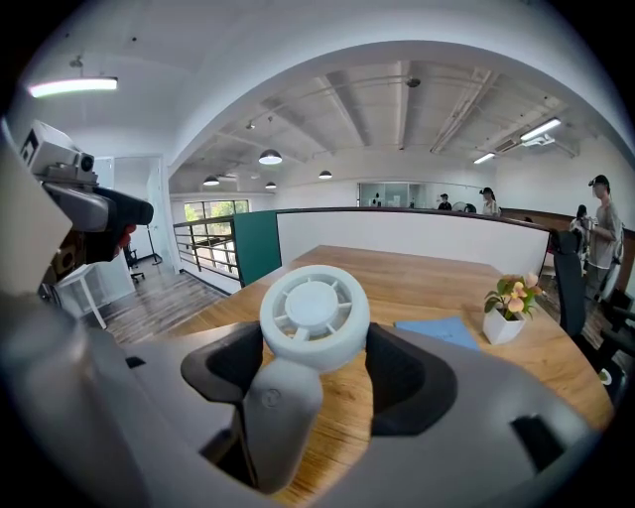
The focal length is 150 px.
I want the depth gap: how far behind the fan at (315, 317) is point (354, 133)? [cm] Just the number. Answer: 414
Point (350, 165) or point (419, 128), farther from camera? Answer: point (350, 165)
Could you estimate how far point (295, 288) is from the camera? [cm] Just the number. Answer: 8
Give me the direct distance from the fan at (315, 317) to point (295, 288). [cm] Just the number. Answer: 2
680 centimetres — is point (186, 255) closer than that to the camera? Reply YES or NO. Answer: YES
